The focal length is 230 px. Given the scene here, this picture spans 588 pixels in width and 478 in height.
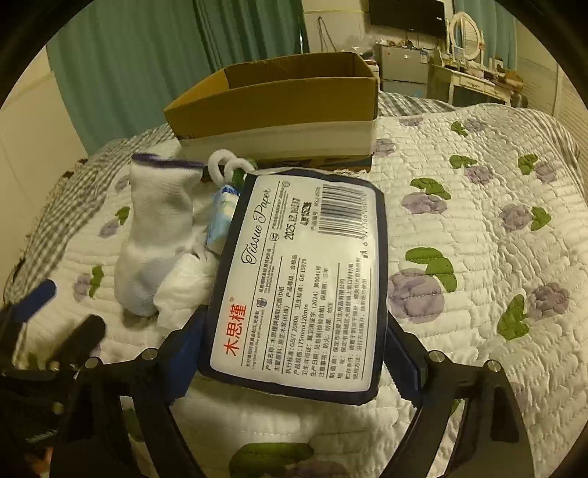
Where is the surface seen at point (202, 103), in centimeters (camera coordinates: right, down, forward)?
(-8.8, -13.8, 17.4)

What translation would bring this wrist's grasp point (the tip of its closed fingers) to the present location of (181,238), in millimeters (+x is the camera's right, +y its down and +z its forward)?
(-82, -42, 20)

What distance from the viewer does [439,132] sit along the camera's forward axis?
26.4cm

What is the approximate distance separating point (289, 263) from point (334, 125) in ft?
0.515

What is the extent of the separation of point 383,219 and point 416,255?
79 mm

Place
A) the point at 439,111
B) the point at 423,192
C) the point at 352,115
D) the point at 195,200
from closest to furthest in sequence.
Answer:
the point at 352,115
the point at 423,192
the point at 195,200
the point at 439,111

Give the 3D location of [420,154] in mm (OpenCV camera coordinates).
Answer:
(170, -124, 252)

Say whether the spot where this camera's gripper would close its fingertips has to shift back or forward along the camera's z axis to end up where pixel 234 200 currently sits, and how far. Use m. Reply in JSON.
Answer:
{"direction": "forward", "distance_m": 0.053}

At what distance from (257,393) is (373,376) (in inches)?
2.80

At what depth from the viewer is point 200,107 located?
0.580 feet

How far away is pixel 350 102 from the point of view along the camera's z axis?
0.166 m

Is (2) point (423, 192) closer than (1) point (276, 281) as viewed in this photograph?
No

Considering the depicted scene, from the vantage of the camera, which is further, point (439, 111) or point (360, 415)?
point (439, 111)

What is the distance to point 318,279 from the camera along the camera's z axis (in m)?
0.093

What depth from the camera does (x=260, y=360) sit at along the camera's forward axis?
8.2 centimetres

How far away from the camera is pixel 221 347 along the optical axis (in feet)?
0.279

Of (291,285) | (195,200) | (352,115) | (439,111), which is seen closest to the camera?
(291,285)

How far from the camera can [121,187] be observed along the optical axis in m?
0.306

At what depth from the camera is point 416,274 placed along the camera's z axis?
0.152 m

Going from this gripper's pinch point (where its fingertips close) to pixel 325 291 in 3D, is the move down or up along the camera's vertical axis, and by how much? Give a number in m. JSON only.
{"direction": "up", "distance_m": 0.018}

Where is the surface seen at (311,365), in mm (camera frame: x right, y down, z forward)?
(7, 46, 81)

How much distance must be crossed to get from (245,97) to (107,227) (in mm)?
274

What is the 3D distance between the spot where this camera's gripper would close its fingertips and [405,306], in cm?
7.7

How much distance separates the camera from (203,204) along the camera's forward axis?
0.246 m

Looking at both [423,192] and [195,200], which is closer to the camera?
[423,192]

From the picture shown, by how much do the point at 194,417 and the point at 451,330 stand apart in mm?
178

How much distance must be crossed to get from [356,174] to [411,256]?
0.119 metres
